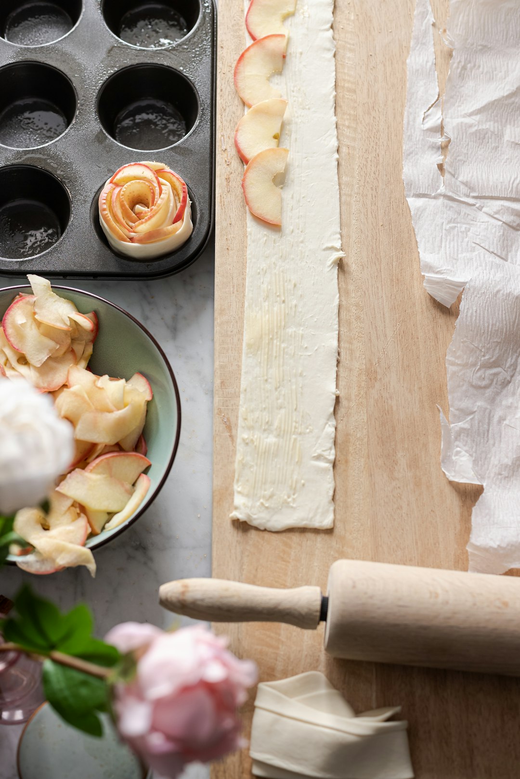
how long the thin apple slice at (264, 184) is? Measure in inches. 2.1 in
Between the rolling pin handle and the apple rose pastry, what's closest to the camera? the rolling pin handle
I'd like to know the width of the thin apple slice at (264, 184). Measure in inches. 1.1 in
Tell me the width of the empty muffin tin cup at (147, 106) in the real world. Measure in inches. 2.7 in
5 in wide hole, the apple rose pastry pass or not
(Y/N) Y
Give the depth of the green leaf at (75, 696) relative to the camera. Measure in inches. 17.2 in
